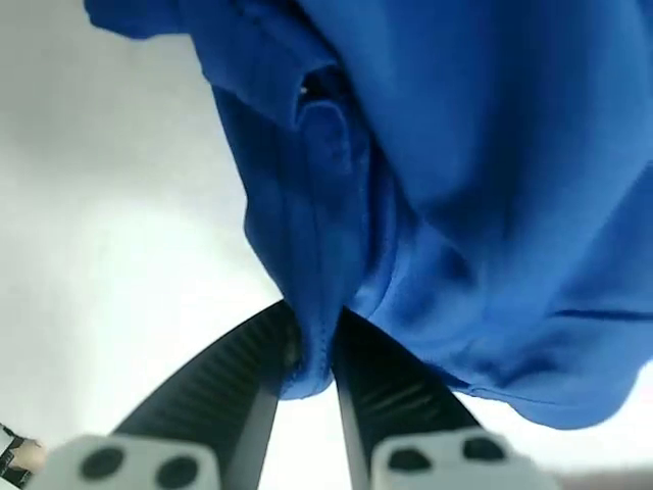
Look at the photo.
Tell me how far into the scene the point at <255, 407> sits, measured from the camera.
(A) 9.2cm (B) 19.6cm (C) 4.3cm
(A)
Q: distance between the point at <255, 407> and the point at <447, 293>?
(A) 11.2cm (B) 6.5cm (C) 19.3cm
(B)
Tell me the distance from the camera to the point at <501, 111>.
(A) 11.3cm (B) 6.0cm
(A)
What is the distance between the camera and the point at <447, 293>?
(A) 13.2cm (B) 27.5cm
(A)
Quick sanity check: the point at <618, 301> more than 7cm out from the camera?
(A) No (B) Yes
(B)
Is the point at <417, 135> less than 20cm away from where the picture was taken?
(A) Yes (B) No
(A)
